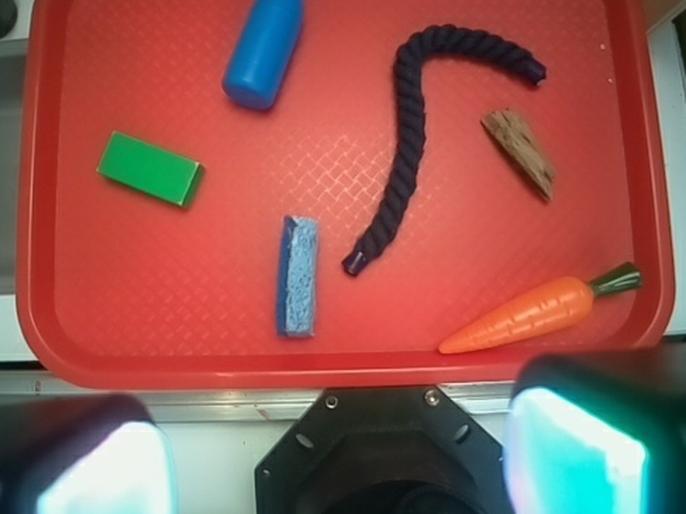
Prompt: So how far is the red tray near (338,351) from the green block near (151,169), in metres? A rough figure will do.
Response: 0.16 metres.

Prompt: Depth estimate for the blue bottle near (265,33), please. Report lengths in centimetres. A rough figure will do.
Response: 28 centimetres.

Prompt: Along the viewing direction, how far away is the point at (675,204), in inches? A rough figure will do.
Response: 12 inches.

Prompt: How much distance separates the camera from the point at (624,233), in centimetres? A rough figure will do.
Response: 30 centimetres.

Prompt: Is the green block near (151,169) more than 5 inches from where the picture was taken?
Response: Yep.

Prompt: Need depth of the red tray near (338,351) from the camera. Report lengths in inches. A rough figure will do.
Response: 11 inches.

